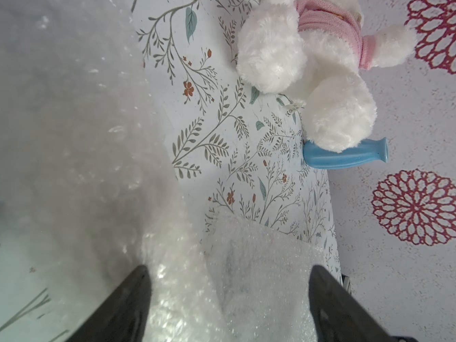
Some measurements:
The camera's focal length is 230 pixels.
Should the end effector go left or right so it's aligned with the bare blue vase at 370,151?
right
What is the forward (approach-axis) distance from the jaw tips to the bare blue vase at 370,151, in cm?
25.9 centimetres
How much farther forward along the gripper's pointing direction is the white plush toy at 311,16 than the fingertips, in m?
0.297 metres
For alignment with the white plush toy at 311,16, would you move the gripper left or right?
right
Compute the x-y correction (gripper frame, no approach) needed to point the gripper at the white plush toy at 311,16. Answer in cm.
right: 10.9 centimetres / up: 9.7 centimetres
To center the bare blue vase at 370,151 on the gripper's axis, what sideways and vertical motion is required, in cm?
right: 21.9 centimetres / down: 8.1 centimetres
